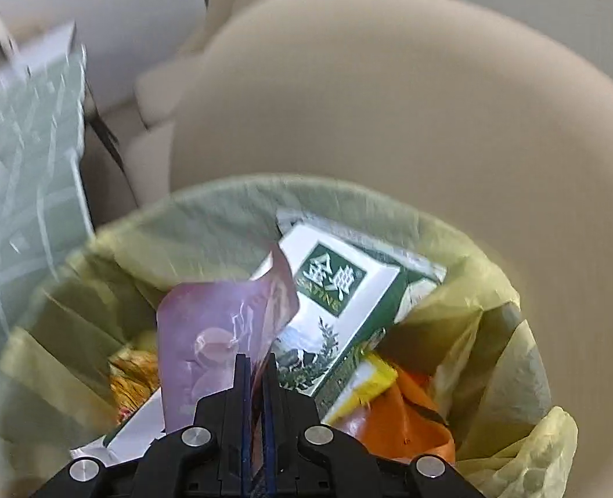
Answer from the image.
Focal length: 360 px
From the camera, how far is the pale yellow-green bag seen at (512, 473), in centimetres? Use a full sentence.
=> The distance between the camera and the pale yellow-green bag seen at (512, 473) comes out to 8.2 cm.
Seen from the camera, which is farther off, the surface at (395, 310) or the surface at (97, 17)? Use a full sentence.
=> Looking at the surface at (395, 310) and the surface at (97, 17), the one further back is the surface at (97, 17).
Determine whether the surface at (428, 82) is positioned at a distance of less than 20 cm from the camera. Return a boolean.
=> true
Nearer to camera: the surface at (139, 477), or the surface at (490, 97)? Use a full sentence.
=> Of the surface at (139, 477) and the surface at (490, 97), the one in front from the camera's view is the surface at (139, 477).
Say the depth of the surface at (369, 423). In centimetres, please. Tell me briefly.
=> The surface at (369, 423) sits 12.8 cm from the camera.
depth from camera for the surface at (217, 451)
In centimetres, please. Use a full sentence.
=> The distance between the lens and the surface at (217, 451) is 7.1 cm.
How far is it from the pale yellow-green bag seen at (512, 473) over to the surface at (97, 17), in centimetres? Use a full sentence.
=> In the real scene, the pale yellow-green bag seen at (512, 473) and the surface at (97, 17) are separated by 226.9 cm, point to point.
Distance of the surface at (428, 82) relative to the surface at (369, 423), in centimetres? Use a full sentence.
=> The surface at (369, 423) and the surface at (428, 82) sit about 14.5 cm from each other.
